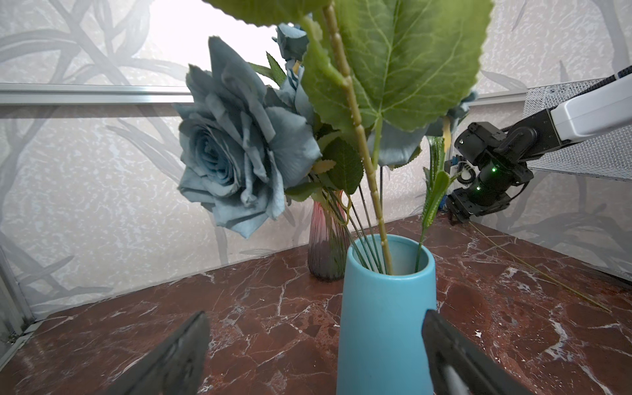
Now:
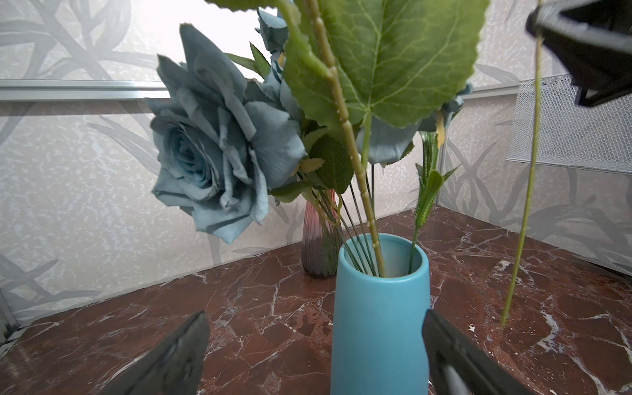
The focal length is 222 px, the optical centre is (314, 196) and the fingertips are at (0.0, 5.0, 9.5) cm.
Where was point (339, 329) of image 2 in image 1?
[346, 329]
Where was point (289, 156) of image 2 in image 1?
[305, 157]
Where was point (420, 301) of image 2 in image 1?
[425, 301]
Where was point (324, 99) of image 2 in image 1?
[339, 105]
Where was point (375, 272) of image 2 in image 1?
[382, 270]
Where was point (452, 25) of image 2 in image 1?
[457, 39]
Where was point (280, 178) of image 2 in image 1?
[296, 177]
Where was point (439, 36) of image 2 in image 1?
[445, 49]
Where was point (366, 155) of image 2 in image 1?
[376, 157]
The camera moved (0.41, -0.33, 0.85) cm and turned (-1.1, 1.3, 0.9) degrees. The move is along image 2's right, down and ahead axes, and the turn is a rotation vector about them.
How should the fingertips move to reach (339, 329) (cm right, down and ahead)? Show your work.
Same point in image 1: (346, 329)
Lens distortion: small
Without the rotation = (346, 329) rotated by (1.1, -1.3, -0.9) degrees = (343, 322)
Parallax in y = 322 - 329 = -7 px, too small to triangulate
Depth ≈ 17.9 cm
Right of the camera ≈ 2.0 cm
Down from the camera ≈ 10.1 cm
Offset = (right, down, depth) - fingertips = (2.0, 10.1, 17.9) - (0.0, 5.0, 9.5) = (2.0, 5.1, 8.4) cm
Would the fingertips close on that exact spot? no
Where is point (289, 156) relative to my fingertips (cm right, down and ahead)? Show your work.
Same point in image 1: (305, 157)
Lens distortion: small
Without the rotation = (305, 157) rotated by (1.1, -1.3, -0.9) degrees = (299, 153)
Parallax in x = 299 - 289 = 10 px
Pixels from centre = 299 - 314 = -15 px
Depth = (focal length × move right - pixels from centre × move ahead) / parallax = (222 × 0.41 - (-15) × 0.85) / 10 = (91.02 - (-12.75)) / 10 = 103.77 / 10 = 10.4 cm
Right of the camera ≈ -1.2 cm
Down from the camera ≈ -1.7 cm
Offset = (right, down, depth) - fingertips = (-1.2, -1.7, 10.4) - (0.0, 5.0, 9.5) = (-1.2, -6.7, 0.9) cm
Would the fingertips close on that exact spot? no
